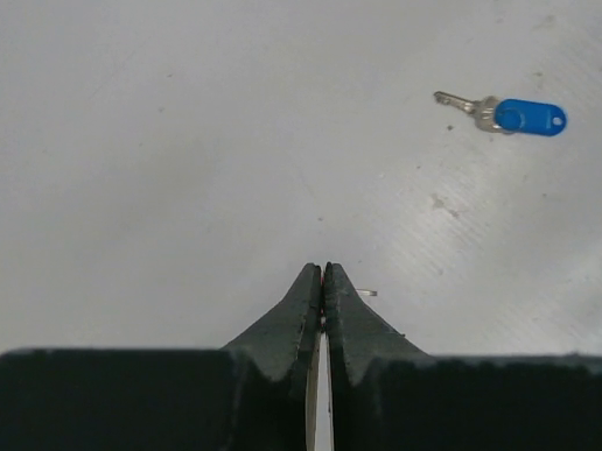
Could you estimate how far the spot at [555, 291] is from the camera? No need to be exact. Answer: Approx. 29 cm
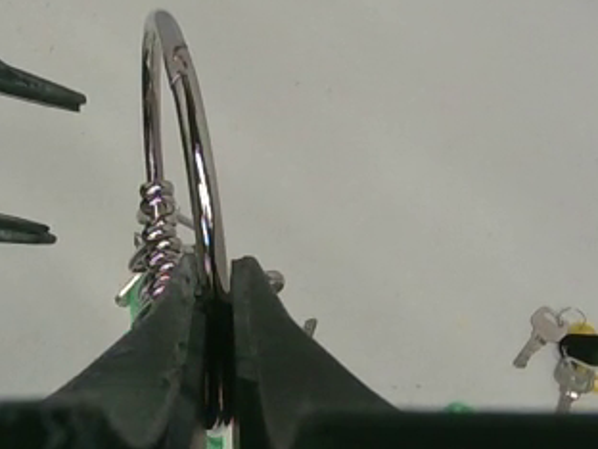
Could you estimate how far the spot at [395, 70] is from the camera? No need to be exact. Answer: Approx. 64 cm
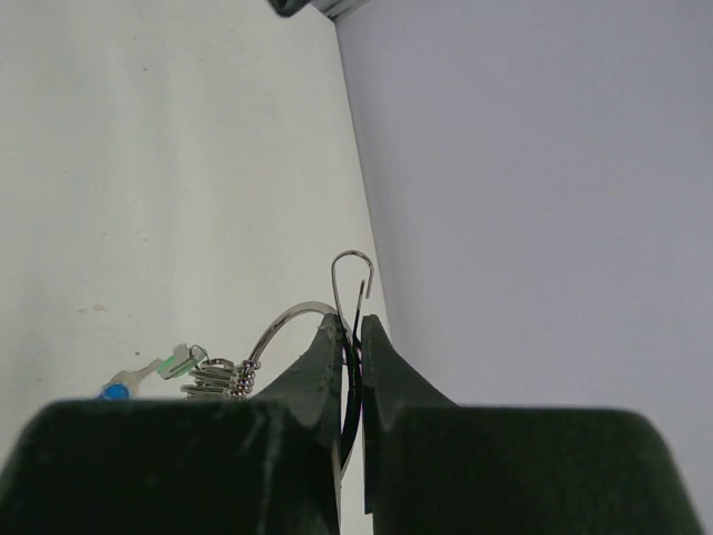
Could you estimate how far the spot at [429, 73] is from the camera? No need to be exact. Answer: Approx. 78 cm
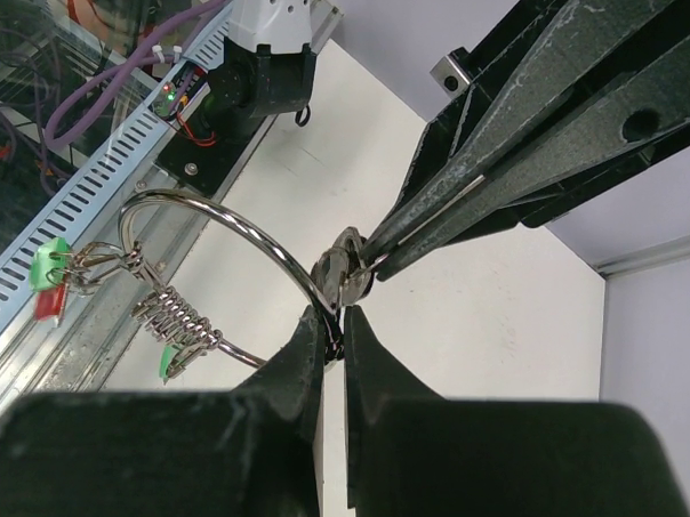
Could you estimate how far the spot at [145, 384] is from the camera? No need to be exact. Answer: Approx. 40 cm
